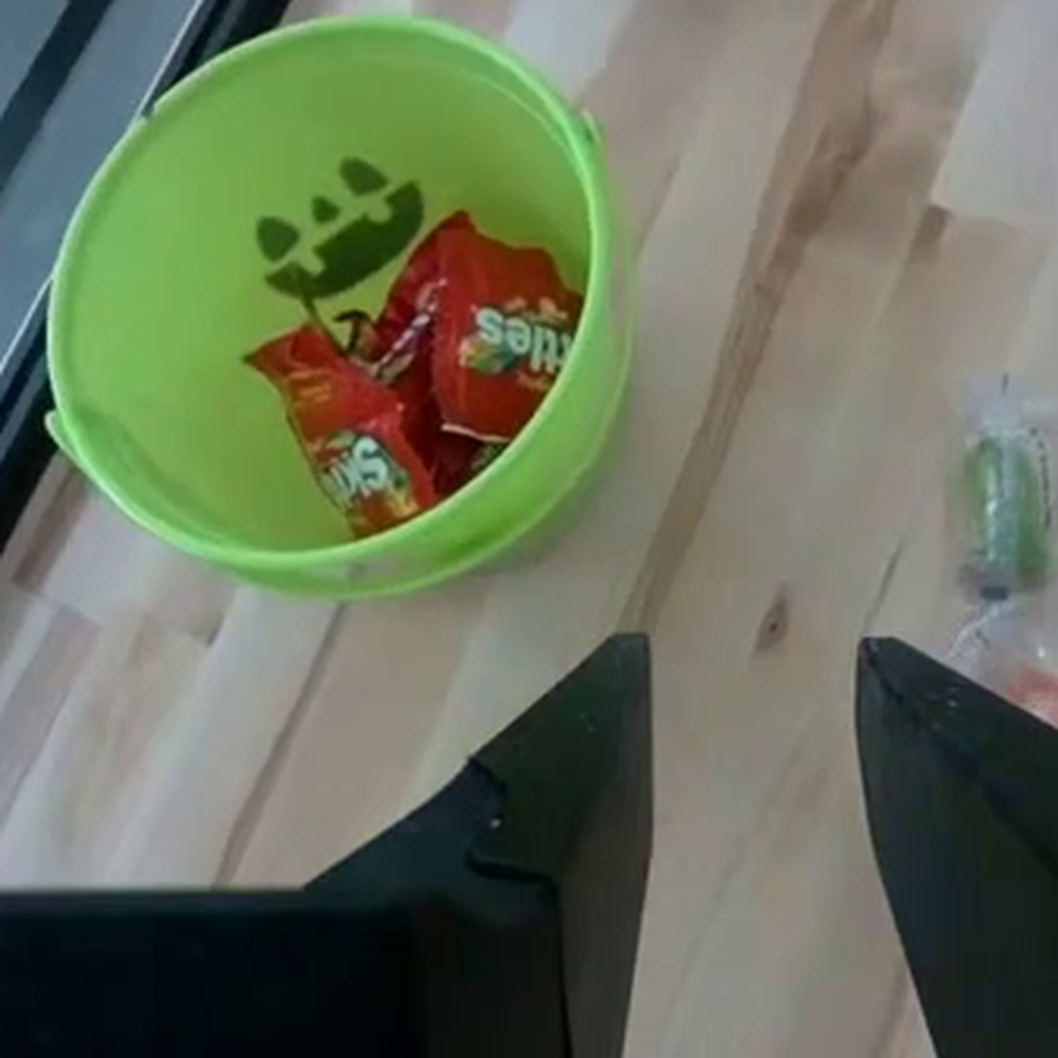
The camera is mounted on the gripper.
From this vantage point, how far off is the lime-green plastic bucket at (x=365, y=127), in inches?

11.7 in

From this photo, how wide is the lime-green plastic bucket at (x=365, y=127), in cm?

14.9 cm

